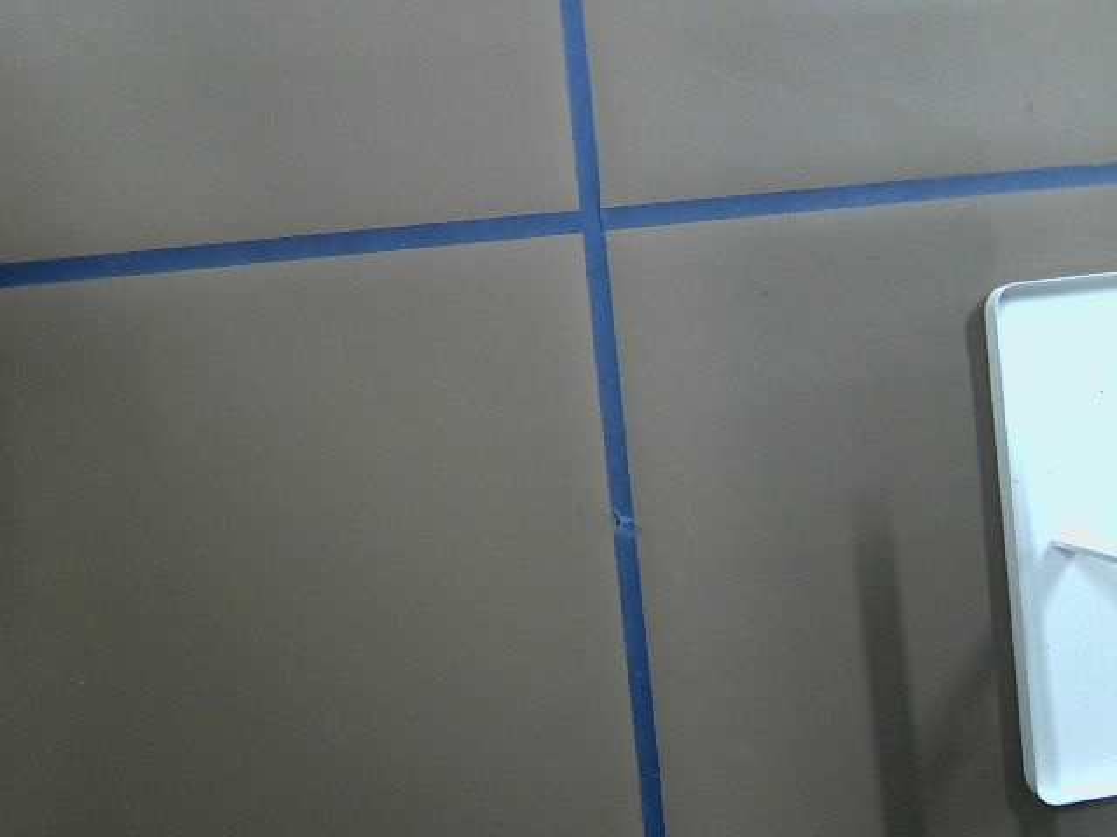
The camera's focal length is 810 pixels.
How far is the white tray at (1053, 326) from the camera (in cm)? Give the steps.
True size ≈ 24.3 cm
Opposite edges: (1051, 279), (1051, 802)
Size in the image = 802 - 279 = 523 px
Distance from the camera = focal length × true size / size in the image = 810 × 24.3 / 523 = 37.6 cm
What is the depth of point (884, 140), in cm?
36.4
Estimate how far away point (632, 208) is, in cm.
35.7
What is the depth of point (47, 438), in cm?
34.1
